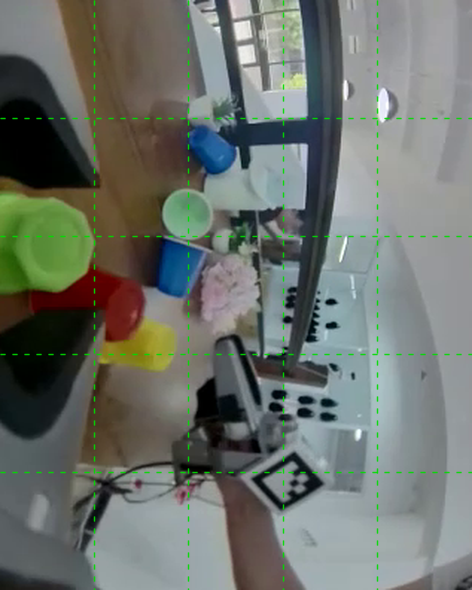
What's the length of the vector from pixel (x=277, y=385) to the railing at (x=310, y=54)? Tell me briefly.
Straight line: 376.1 centimetres.

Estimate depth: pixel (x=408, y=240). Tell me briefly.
228.1 centimetres or so.

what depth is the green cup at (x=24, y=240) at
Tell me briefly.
Looks like 7.6 centimetres.

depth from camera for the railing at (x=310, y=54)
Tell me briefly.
29.0 centimetres from the camera.

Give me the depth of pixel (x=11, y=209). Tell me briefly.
I'd estimate 8.3 centimetres.

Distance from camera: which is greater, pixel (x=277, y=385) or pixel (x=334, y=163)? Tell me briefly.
The more distant is pixel (x=277, y=385).

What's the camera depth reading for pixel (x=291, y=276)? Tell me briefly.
Roughly 424.8 centimetres.

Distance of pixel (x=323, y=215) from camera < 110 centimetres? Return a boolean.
True

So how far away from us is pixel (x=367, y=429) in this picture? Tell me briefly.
Depth: 291.1 centimetres.

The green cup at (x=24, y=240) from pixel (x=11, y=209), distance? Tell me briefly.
Somewhere around 3.4 centimetres.

